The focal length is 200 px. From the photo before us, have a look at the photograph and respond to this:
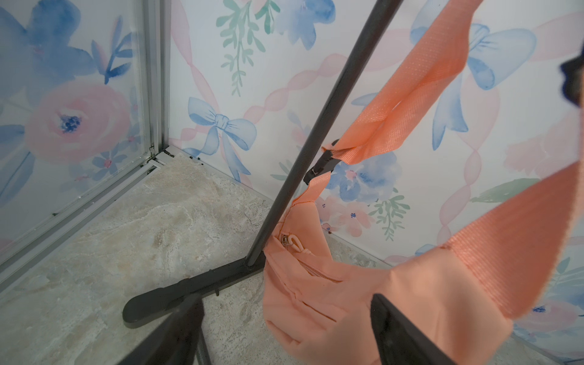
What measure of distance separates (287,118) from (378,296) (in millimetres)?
316

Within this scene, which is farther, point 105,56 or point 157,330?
point 105,56

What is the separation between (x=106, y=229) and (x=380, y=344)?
365 millimetres

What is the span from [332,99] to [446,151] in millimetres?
283

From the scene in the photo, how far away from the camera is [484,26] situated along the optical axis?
24.1 cm

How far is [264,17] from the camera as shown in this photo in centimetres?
28.3

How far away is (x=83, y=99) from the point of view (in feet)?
0.918

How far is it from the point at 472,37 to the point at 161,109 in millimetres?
490

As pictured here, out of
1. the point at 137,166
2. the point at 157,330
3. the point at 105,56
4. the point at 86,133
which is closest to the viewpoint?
the point at 157,330

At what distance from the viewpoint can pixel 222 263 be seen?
1.079 ft

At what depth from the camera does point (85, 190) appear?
0.351 meters

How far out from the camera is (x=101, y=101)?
30.4 cm

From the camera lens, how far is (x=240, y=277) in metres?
0.311

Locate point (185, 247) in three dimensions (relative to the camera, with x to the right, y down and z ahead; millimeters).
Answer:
(-161, 90, 322)

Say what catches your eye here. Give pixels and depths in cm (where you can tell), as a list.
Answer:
- peach bag [347,300]
- rack post [319,141]: 17.6 cm
- dark blob [572,78]

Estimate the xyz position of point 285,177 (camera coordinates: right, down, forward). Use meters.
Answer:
(-0.005, -0.017, 0.436)

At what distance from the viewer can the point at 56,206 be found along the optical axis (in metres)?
0.313

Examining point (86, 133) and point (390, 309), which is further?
point (86, 133)
